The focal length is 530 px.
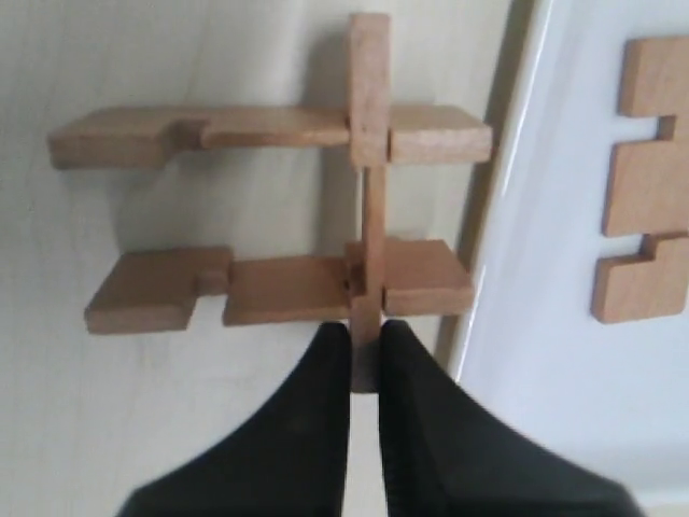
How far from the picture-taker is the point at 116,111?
0.11m

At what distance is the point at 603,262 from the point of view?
0.15 meters

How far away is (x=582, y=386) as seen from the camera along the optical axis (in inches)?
6.64

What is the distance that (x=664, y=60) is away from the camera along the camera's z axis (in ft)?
0.42

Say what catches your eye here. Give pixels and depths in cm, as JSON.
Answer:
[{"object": "wooden lattice puzzle", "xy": [280, 289], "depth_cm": 11.8}, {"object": "tray", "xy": [549, 323], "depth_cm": 15.6}, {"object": "separate notched stick", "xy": [647, 178], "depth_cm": 13.9}]

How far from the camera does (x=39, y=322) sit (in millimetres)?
126

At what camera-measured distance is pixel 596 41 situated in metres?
0.13

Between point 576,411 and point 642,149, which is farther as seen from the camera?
point 576,411

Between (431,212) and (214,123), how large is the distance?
0.201ft

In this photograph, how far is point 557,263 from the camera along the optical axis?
0.15 meters

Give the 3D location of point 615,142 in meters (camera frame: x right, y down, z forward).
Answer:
(0.070, -0.024, 0.138)

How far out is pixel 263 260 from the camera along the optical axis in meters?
0.13

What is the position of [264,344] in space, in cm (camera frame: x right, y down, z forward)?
(-2.1, 2.8, 14.0)

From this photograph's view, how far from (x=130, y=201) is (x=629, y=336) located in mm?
149

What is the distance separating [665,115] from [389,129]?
82 mm

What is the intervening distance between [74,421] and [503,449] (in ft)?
0.38

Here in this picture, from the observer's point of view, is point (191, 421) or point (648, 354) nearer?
point (191, 421)

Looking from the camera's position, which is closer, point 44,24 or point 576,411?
point 44,24
